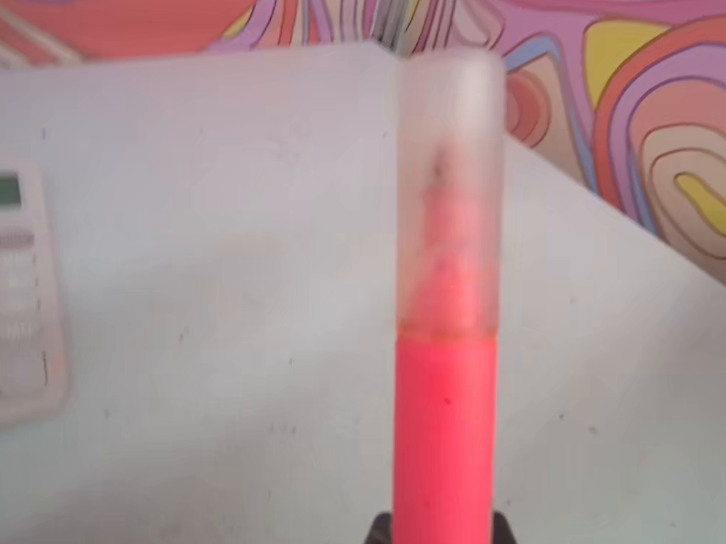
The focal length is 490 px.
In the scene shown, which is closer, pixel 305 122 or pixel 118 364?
pixel 118 364

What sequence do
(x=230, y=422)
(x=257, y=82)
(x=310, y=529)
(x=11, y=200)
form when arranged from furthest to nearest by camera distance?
(x=257, y=82), (x=11, y=200), (x=230, y=422), (x=310, y=529)

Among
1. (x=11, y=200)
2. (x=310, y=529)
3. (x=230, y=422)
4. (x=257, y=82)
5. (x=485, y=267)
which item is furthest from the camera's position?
(x=257, y=82)

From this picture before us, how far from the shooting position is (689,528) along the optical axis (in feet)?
0.935

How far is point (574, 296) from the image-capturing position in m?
0.421

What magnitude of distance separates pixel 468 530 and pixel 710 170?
622mm

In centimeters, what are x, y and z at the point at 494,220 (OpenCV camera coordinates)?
(1.8, -0.7, 6.5)

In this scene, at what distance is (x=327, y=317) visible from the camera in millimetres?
341

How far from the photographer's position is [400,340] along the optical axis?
0.069m

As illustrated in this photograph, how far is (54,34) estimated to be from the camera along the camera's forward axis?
1.621 ft

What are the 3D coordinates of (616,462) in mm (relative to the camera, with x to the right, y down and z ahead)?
(171, 120, 308)

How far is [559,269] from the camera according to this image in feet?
1.454

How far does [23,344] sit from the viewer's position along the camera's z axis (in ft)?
0.865

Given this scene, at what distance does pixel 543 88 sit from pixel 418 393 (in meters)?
0.668

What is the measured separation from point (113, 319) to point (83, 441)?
71 millimetres

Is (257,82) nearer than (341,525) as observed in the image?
No

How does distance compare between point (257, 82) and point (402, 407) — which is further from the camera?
point (257, 82)

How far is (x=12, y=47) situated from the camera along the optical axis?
0.479m

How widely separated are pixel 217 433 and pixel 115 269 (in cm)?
12.5

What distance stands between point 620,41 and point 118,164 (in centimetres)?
54.6

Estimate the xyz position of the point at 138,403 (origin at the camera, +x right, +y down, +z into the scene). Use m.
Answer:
(-0.112, 0.063, 0.273)

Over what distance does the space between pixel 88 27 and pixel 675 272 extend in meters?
0.637

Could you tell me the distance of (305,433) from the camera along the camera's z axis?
0.279 metres
